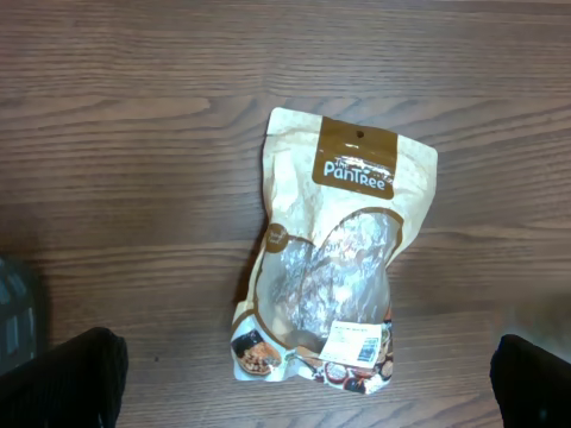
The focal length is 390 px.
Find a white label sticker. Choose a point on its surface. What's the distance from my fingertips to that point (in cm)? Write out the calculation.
Where the fingertips would meet: at (303, 352), depth ≈ 9.5 cm
White label sticker: at (350, 350), depth ≈ 31.3 cm
Ahead = object depth - fingertip depth = 31.3 - 9.5 = 21.8 cm
Right of the fingertips ≈ 3.6 cm
Down from the fingertips ≈ 7.6 cm
Straight-line distance = √(ahead² + right² + down²) = √(21.8² + 3.6² + 7.6²) = 23.4 cm
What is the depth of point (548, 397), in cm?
7.4
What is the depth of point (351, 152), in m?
0.317
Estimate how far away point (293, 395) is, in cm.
34.5
